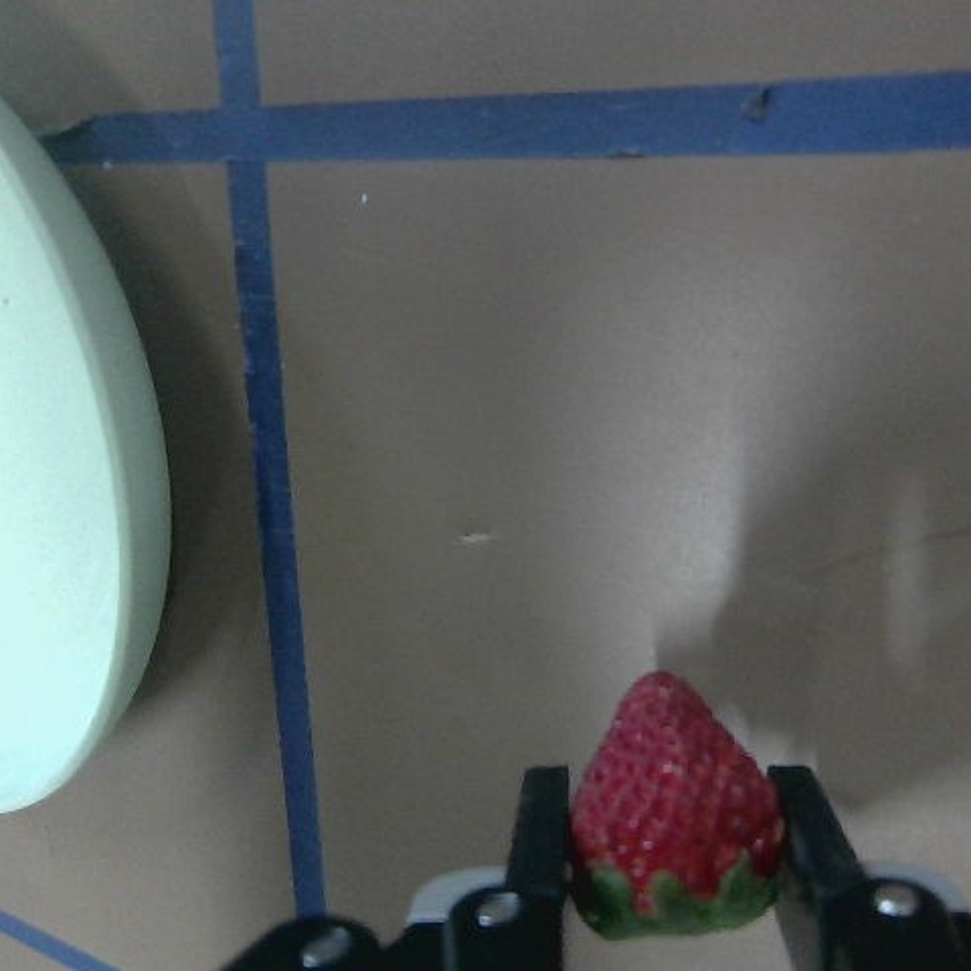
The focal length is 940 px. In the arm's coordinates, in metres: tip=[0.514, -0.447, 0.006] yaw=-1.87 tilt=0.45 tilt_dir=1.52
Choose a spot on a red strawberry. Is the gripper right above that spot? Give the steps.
Red strawberry: at (676, 812)
Where the gripper would land: (669, 826)
Error right in the image ≈ 0.010 m
Error up in the image ≈ 0.018 m
Image right, in the arm's axes = (cos(yaw), sin(yaw)) = (cos(-1.87), sin(-1.87)) = (-0.295, -0.956)
Image up, in the arm's axes = (-sin(yaw), cos(yaw)) = (0.956, -0.295)
Move = error right × image right + error up × image up = 0.010 × (-0.295, -0.956) + 0.018 × (0.956, -0.295) = (0.014, -0.015) m
New position = tip + move = (0.514, -0.447) + (0.014, -0.015) = (0.528, -0.462) m
Length of the move = √(0.014² + (-0.015)²) = 0.021 m
Lined up (within 0.02 m)? 0.021 ≥ 0.02, so no
